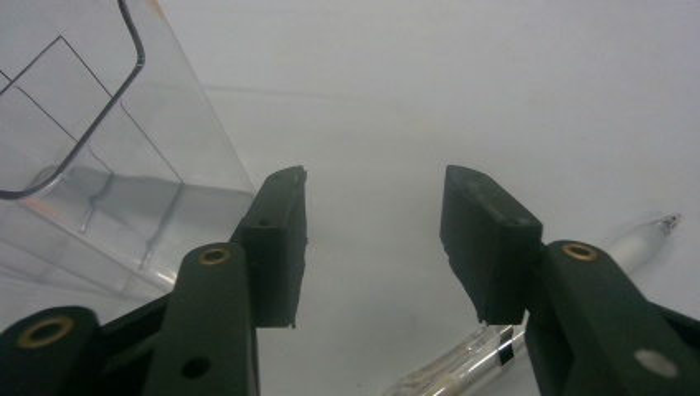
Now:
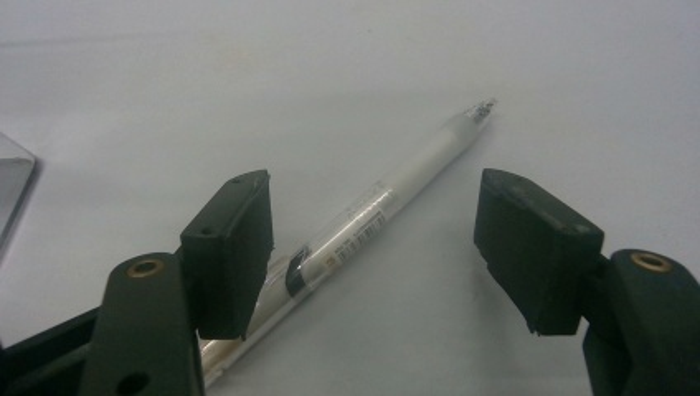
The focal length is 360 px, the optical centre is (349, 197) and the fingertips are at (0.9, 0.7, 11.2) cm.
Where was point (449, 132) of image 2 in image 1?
[639, 239]
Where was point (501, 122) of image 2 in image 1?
[680, 235]
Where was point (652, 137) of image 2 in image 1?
out of view
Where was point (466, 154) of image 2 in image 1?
[648, 259]
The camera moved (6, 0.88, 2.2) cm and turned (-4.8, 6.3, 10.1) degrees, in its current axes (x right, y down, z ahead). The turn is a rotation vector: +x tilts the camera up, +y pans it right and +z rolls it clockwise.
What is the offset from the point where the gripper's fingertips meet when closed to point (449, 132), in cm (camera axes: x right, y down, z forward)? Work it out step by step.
Match in image 1: (639, 239)
Lens distortion: small
With the camera's turn undone = (639, 239) rotated by (4.8, -6.3, -10.1) degrees = (579, 163)
Shift in x = 579 - 449 = 130 px
Pixels from centre = 579 - 349 = 230 px
Depth = (focal length × move right - pixels from centre × move ahead) / shift = (360 × 6 - 230 × 2.2) / 130 = (2160 - 506) / 130 = 1654 / 130 = 12.7 cm
Right of the camera = (x - centre x) × depth / focal length = (449 - 349) × 12.7 / 360 = 3.5 cm
Down from the camera = (y - centre y) × depth / focal length = (132 - 197) × 12.7 / 360 = -2.3 cm
Offset = (right, down, depth) - fingertips = (3.5, -2.3, 12.7) - (0.9, 0.7, 11.2) = (2.6, -3.0, 1.5) cm
Would closing now pinch that exact spot? no
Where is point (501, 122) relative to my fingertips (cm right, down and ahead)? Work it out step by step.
Match in image 1: (680, 235)
Lens distortion: small
With the camera's turn undone = (680, 235) rotated by (4.8, -6.3, -10.1) degrees = (613, 153)
Shift in x = 613 - 501 = 112 px
Pixels from centre = 613 - 349 = 264 px
Depth = (focal length × move right - pixels from centre × move ahead) / shift = (360 × 6 - 264 × 2.2) / 112 = (2160 - 580.8) / 112 = 1579.2 / 112 = 14.1 cm
Right of the camera = (x - centre x) × depth / focal length = (501 - 349) × 14.1 / 360 = 6.0 cm
Down from the camera = (y - centre y) × depth / focal length = (122 - 197) × 14.1 / 360 = -2.9 cm
Offset = (right, down, depth) - fingertips = (6.0, -2.9, 14.1) - (0.9, 0.7, 11.2) = (5.1, -3.6, 2.9) cm
Would closing now pinch that exact spot? no
